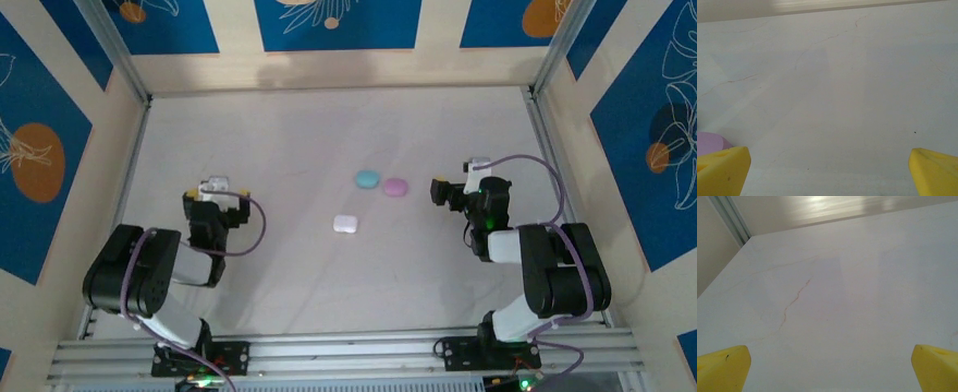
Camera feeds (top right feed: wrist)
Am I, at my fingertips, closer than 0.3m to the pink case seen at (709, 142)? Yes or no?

yes

